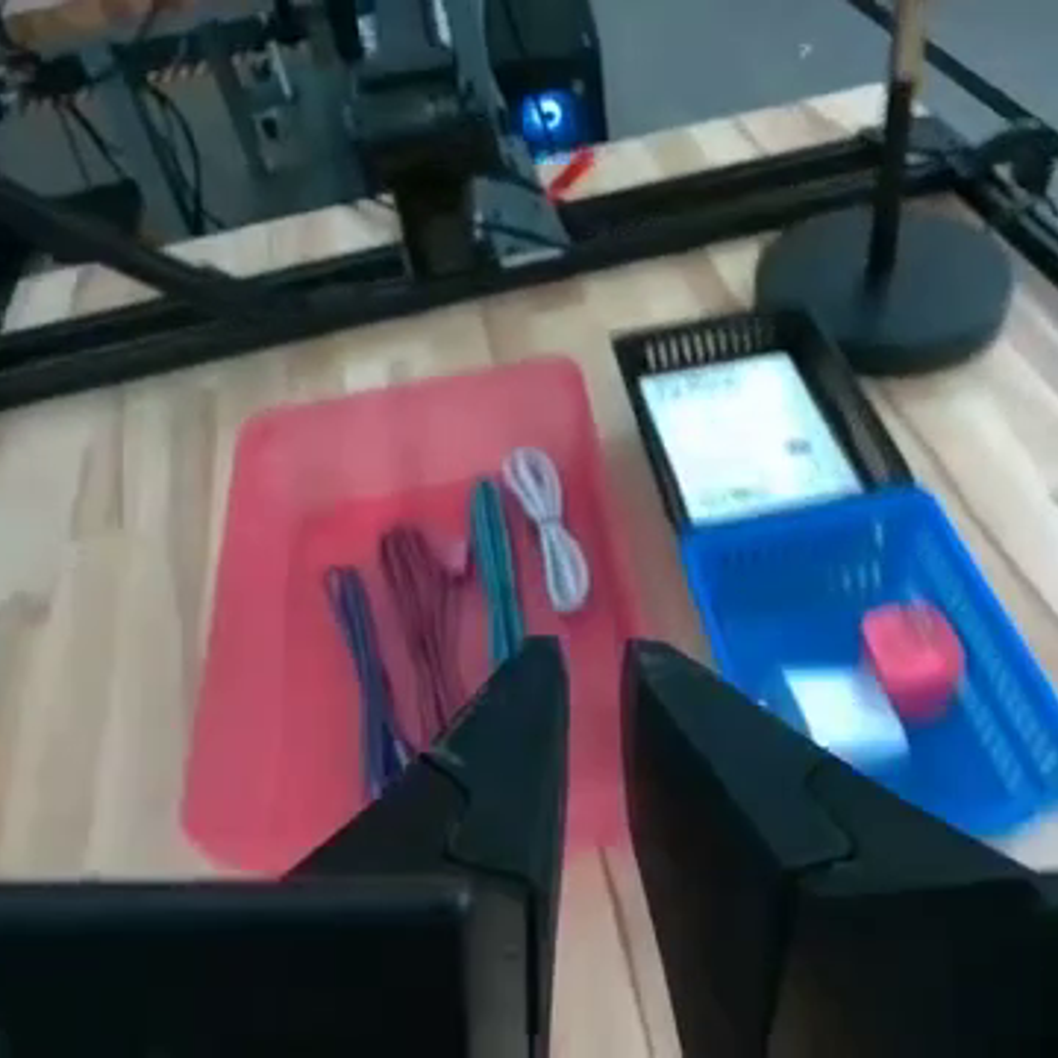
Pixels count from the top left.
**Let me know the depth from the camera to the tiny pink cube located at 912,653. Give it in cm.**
38.1 centimeters.

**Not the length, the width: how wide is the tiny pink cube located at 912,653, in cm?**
It's about 3.6 centimeters across.

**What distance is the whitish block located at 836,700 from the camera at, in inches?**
14.8 inches.

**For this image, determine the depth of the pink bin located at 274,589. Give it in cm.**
Approximately 49.5 centimeters.

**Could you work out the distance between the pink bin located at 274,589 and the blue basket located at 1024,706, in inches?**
I get 13.6 inches.

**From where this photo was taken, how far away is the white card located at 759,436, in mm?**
It's 481 millimeters away.

